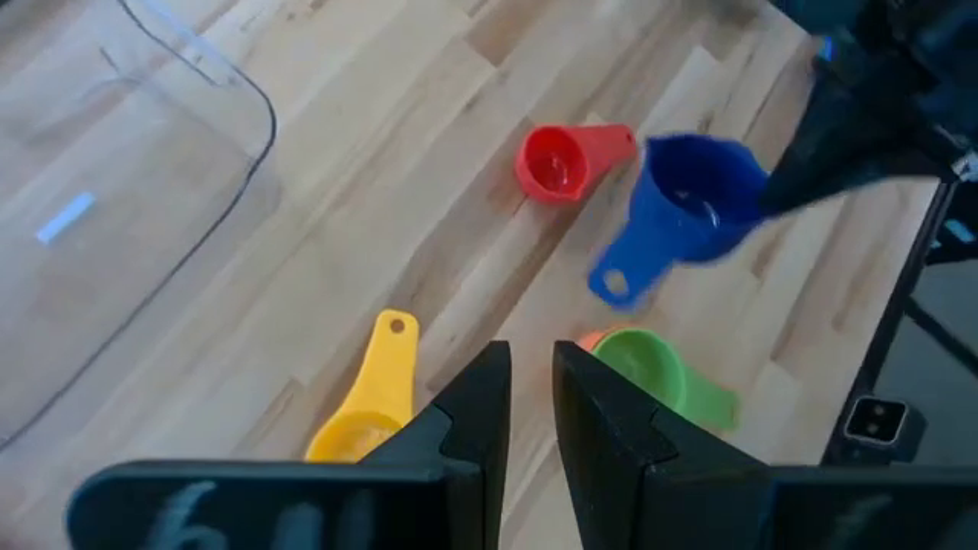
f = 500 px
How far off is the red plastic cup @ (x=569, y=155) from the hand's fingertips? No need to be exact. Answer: 0.33 m, roughly.
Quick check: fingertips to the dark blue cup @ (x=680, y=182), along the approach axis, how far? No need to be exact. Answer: 0.20 m in the pointing direction.
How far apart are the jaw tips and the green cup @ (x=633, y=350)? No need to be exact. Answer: Close to 0.29 m.
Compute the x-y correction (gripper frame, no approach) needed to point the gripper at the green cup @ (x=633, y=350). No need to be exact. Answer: Move the gripper 0.10 m to the right and 0.13 m down.
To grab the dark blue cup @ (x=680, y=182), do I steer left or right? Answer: Confirmed: right.
